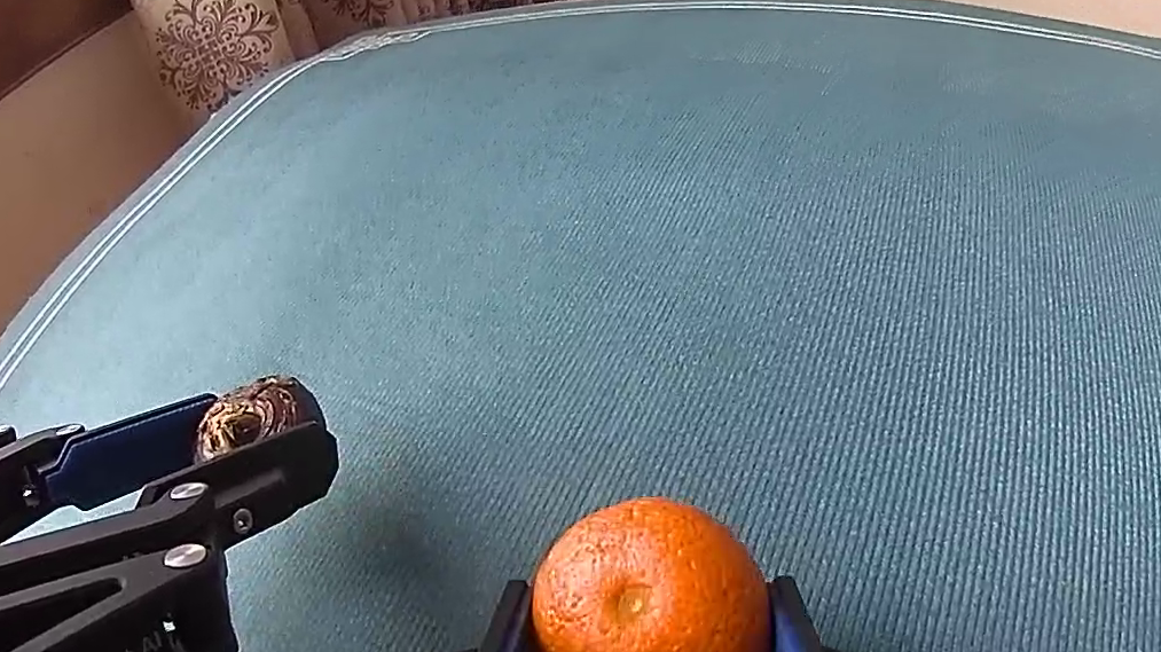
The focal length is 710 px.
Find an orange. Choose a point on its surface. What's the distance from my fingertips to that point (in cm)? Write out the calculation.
Where the fingertips would meet: pixel (655, 611), depth ≈ 12.9 cm
Orange: pixel (646, 601), depth ≈ 9.8 cm
Forward = object depth - fingertip depth = 9.8 - 12.9 = -3.1 cm
Right of the fingertips ≈ -0.1 cm
Down from the fingertips ≈ -1.1 cm
Straight-line distance = √(forward² + right² + down²) = √((-3.1)² + (-0.1)² + (-1.1)²) = 3.3 cm
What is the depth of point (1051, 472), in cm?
15.9
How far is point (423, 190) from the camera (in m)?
0.288
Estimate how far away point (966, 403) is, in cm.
17.6
